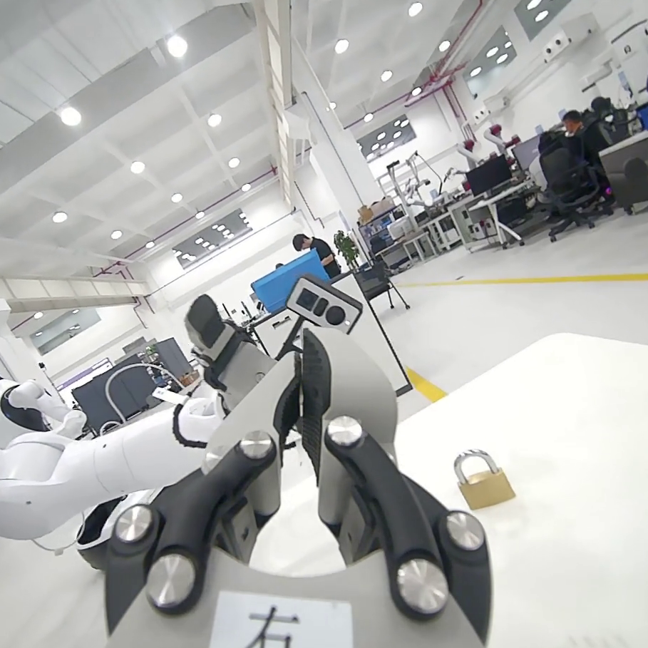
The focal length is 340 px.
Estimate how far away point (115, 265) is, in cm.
626.2
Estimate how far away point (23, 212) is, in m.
4.015
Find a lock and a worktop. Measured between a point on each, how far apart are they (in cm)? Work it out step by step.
Lock: pixel (485, 478), depth ≈ 32.0 cm
Worktop: pixel (609, 456), depth ≈ 29.1 cm
Difference across the image ≈ 10.5 cm
Depth difference = 32.0 − 29.1 = 2.9 cm
Distance = √(difference across the image² + depth difference²) = √(10.5² + 2.9²) = 10.9 cm
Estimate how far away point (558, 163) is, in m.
3.299
